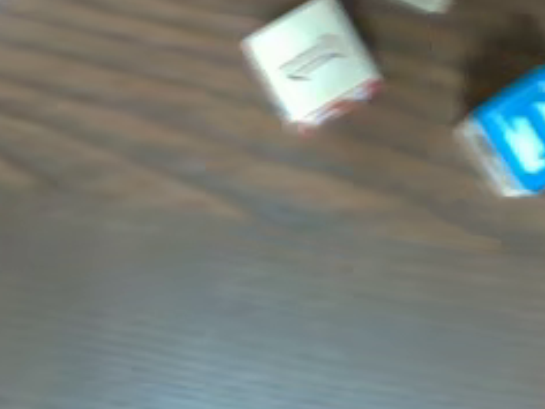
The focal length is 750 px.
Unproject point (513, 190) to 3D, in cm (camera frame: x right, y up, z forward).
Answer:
(7.8, 0.5, 23.6)

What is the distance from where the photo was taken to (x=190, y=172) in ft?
0.856

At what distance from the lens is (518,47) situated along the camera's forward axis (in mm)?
253

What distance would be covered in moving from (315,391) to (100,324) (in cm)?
7.6

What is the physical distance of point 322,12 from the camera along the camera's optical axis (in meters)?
0.228

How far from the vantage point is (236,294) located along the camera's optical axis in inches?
10.18

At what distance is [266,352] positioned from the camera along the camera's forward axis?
25.7 cm

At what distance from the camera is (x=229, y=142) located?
26.0 cm

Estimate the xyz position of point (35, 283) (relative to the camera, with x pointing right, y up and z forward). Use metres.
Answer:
(-0.079, -0.027, 0.264)

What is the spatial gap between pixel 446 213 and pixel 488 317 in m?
0.038

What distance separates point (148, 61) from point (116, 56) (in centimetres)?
1.1

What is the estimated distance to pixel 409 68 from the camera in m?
0.256

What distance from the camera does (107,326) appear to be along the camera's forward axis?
10.30 inches

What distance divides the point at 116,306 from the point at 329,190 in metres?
0.082

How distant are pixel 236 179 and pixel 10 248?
0.080m

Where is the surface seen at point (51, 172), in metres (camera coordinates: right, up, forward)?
(-0.074, 0.011, 0.265)

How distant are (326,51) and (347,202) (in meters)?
0.055

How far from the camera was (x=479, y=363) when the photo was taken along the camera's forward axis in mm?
251
